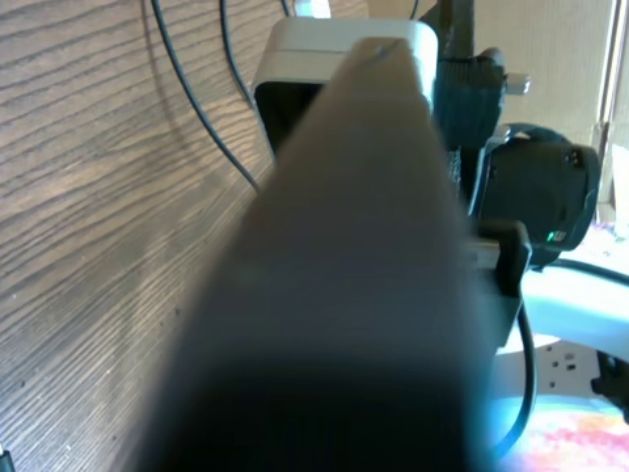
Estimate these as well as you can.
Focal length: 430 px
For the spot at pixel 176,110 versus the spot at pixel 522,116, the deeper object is the spot at pixel 522,116.
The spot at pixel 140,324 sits 0.29 m from the camera.
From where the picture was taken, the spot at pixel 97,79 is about 0.26 m away.
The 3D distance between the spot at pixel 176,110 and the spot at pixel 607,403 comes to 0.41 m.
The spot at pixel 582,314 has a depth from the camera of 0.26 m.
